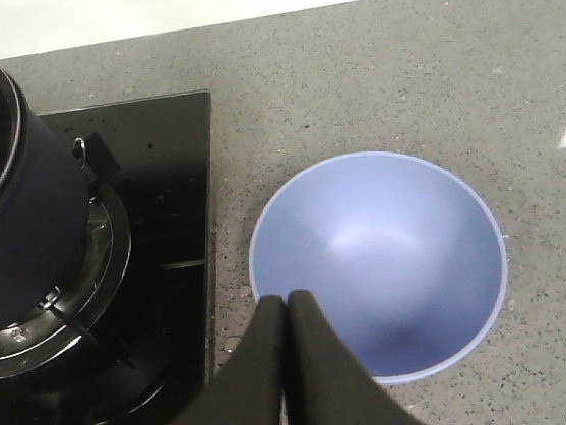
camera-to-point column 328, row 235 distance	367 millimeters
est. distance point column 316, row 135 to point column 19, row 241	257 millimeters
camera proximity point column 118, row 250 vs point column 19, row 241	point column 19, row 241
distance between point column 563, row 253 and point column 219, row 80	343 millimeters
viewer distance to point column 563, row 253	356 millimeters
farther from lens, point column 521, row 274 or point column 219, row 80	point column 219, row 80
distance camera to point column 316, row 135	446 millimeters
